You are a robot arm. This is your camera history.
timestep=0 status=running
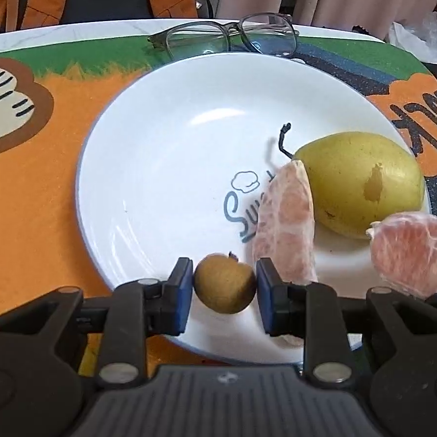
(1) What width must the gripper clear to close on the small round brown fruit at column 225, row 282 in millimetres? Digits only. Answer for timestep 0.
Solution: 27
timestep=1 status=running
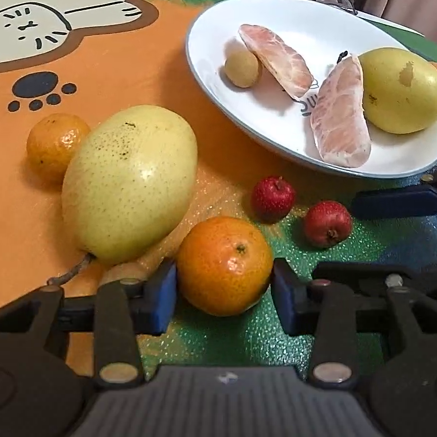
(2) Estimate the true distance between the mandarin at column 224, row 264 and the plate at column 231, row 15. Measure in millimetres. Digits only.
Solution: 213
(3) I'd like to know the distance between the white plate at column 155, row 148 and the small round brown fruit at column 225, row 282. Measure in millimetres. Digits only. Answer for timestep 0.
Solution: 110
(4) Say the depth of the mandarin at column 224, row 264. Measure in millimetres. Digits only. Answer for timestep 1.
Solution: 137
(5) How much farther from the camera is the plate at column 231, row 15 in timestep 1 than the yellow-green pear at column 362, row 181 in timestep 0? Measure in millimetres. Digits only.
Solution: 100
